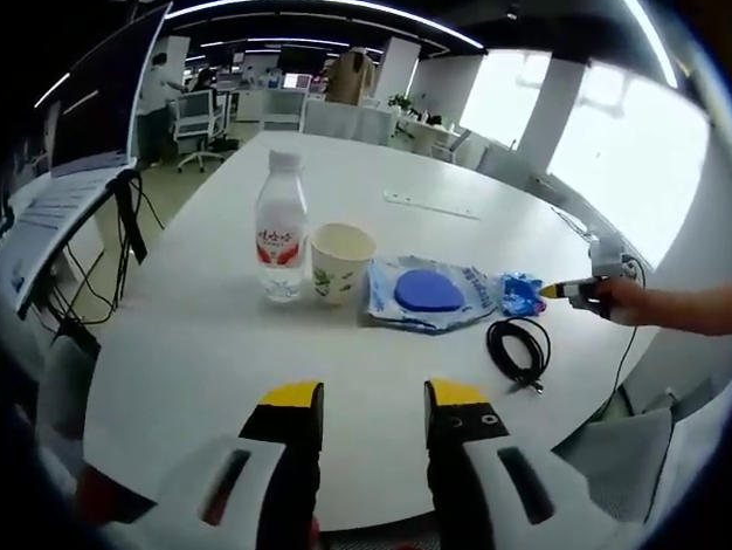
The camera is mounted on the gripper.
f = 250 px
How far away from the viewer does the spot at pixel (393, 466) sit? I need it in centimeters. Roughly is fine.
It's roughly 18 centimeters from the lens.
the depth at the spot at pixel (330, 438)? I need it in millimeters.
Depth: 188 millimeters.
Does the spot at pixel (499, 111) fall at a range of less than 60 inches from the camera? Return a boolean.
False
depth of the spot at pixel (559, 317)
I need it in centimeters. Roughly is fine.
Around 40 centimeters.
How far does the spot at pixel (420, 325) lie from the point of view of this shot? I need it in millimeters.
The depth is 304 millimeters.
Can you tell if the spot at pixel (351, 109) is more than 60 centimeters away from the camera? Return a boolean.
True
